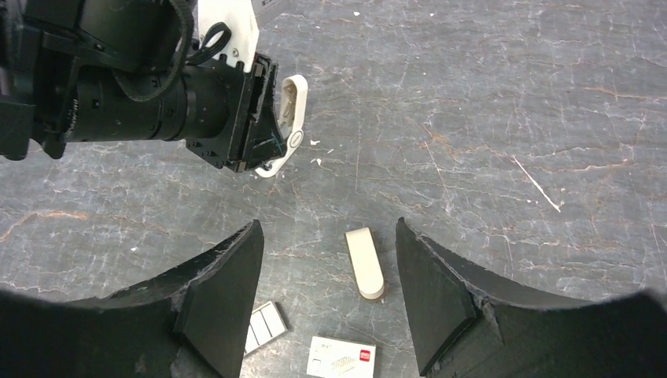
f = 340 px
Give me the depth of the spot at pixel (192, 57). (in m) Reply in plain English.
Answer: 0.259 m, roughly.
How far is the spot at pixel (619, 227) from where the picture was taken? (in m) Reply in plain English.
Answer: Around 0.304 m.
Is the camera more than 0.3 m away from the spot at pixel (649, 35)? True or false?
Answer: true
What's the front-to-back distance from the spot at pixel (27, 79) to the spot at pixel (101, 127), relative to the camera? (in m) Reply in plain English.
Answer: 0.036 m behind.
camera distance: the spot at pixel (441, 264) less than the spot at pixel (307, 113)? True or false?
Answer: true
